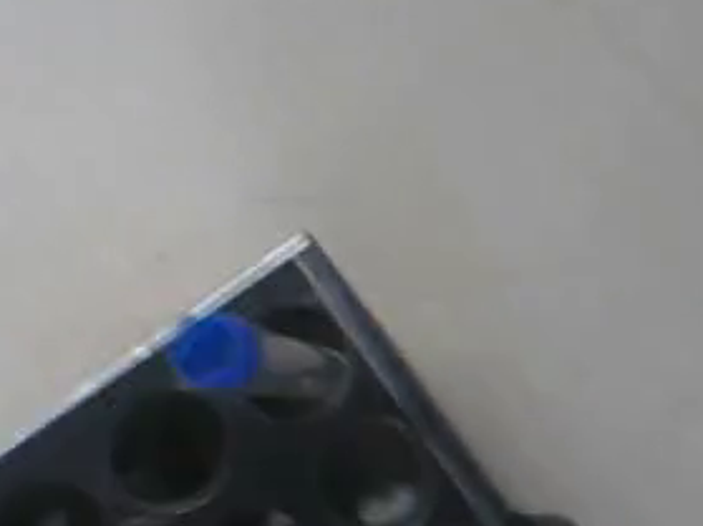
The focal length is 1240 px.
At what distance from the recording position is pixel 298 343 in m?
0.22

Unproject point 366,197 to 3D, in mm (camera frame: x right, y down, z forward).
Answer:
(4, -17, 312)

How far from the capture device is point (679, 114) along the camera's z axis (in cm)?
31.6

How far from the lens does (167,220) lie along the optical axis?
1.020 ft

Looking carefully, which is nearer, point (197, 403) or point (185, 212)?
point (197, 403)

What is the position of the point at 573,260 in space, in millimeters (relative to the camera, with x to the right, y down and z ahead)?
(55, -1, 310)

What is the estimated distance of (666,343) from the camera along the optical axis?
30.6 centimetres

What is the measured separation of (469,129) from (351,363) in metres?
0.12

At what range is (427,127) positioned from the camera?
315 millimetres

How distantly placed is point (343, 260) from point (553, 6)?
0.09m

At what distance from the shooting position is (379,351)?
218 millimetres

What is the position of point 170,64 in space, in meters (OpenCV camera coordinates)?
(-0.046, -0.051, 0.318)

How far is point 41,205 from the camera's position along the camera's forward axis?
0.31 metres

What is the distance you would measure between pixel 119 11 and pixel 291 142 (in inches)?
2.22

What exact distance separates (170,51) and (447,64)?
71 mm

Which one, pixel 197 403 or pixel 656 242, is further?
pixel 656 242

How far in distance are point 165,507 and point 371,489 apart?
3.6cm

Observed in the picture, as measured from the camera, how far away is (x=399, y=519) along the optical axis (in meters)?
0.22

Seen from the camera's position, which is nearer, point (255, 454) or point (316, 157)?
point (255, 454)

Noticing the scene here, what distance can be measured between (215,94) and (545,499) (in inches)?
5.14

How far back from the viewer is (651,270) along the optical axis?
30.9 centimetres
